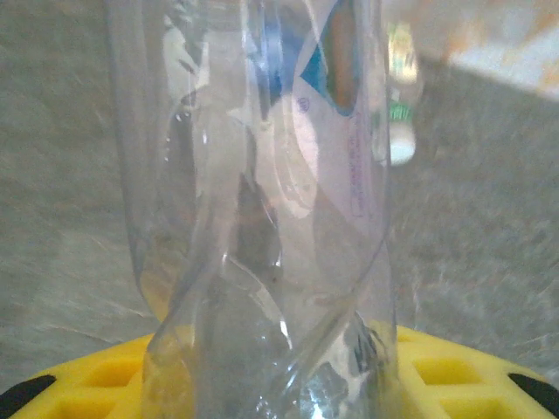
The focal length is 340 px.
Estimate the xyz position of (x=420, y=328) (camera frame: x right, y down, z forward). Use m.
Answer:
(0.131, 0.107, 0.308)

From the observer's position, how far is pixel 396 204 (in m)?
0.354

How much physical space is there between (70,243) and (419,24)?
1.515 feet

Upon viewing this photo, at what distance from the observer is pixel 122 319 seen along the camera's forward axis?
0.261 metres

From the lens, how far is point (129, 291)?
0.883 feet

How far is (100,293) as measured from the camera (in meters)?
0.264

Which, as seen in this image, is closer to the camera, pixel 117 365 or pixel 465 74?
pixel 117 365

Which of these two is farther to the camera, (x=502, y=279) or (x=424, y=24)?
(x=424, y=24)

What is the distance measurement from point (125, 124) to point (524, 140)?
47.1cm

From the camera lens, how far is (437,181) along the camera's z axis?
37.7 cm

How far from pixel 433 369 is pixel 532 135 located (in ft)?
1.620

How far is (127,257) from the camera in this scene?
278 millimetres

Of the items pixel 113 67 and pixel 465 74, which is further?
pixel 465 74

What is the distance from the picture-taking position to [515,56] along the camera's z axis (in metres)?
0.442

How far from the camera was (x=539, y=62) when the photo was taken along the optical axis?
0.443 m

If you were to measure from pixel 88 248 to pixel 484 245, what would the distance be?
37.9cm

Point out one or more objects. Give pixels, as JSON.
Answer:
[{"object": "clear bottle", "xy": [262, 218]}]

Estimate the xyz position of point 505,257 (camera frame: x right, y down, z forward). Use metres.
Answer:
(0.242, 0.049, 0.358)
